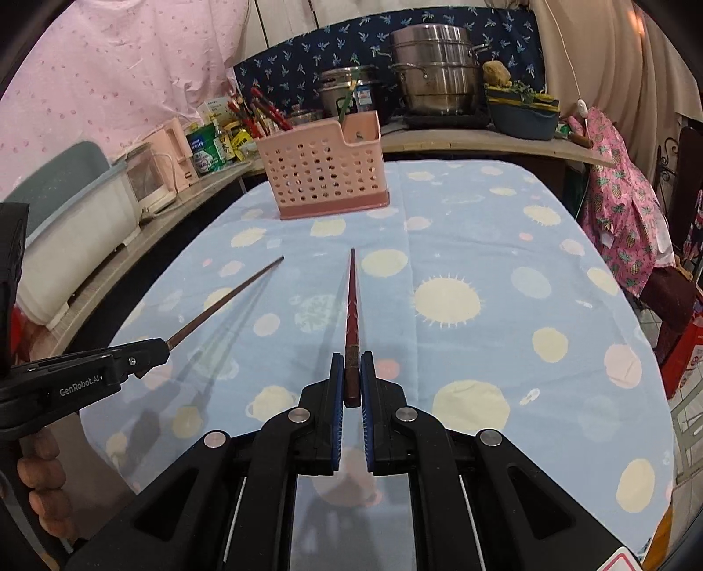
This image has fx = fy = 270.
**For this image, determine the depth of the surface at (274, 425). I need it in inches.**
3 inches.

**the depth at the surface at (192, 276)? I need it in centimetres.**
36 centimetres.

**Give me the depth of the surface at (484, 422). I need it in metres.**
0.15 metres.

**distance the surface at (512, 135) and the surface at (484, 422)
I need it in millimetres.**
777 millimetres.

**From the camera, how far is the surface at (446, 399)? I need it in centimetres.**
17 centimetres.

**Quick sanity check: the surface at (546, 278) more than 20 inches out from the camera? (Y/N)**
N.

